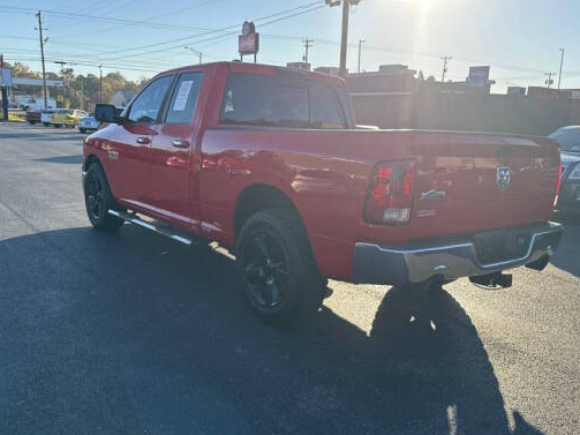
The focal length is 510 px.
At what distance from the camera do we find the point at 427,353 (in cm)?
356

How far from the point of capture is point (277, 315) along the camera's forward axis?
151 inches

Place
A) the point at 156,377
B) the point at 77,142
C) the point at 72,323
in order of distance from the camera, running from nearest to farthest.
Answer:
1. the point at 156,377
2. the point at 72,323
3. the point at 77,142

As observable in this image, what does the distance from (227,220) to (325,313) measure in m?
1.15

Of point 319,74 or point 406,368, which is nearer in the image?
point 406,368

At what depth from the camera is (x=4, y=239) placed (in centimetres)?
625

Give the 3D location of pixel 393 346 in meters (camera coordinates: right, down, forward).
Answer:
(0.75, 0.94, 3.65)

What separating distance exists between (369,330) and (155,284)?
2.12 metres

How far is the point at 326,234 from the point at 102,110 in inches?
146

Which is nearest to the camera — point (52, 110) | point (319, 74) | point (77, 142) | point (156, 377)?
point (156, 377)

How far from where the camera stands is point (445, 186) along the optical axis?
324 cm

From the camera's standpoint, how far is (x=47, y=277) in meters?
4.87

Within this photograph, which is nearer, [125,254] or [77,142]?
[125,254]

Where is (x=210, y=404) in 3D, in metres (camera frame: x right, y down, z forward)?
(-0.45, 1.05, 2.82)

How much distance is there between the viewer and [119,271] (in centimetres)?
513

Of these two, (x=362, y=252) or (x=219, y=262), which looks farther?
(x=219, y=262)

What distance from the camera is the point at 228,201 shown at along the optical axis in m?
4.27

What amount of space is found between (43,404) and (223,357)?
111 centimetres

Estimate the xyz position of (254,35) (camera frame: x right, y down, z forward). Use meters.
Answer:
(-2.29, -11.69, 32.71)

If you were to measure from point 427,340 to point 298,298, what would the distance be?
1.02m

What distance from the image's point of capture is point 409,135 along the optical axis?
307 centimetres

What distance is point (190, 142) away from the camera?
183 inches

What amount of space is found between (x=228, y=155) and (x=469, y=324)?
2.41 meters
